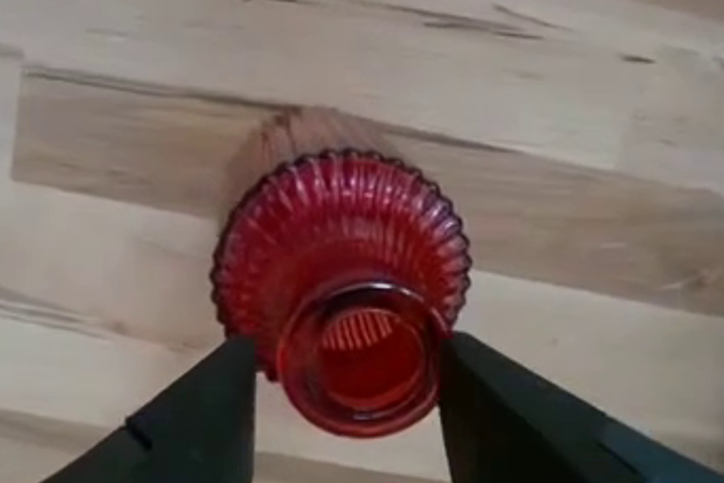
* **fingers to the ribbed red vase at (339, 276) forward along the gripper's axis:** 2.0 cm
